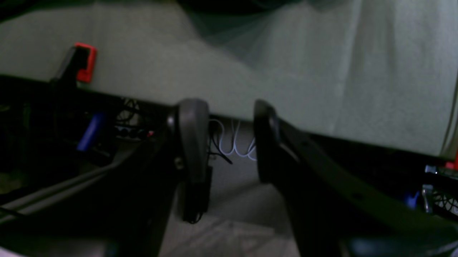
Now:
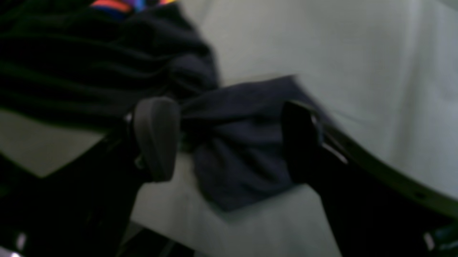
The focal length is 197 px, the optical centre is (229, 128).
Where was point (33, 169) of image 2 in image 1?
[4, 70]
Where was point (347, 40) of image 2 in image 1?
out of view
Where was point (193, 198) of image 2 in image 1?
[168, 58]
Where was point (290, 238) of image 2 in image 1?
[274, 75]
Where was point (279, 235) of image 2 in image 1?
[263, 74]
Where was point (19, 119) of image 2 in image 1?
out of view
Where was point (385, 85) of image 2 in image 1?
out of view
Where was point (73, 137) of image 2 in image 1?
[30, 27]
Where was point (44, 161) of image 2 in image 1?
[12, 59]
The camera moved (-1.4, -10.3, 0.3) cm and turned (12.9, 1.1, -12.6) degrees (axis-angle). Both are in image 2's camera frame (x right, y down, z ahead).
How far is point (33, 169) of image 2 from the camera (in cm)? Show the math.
In image 1: (4, 70)
Lens distortion: too large to triangulate
Depth ≈ 19.3 cm
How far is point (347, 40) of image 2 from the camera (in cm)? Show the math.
In image 1: out of view, so can't triangulate
Depth ≈ 22.9 cm
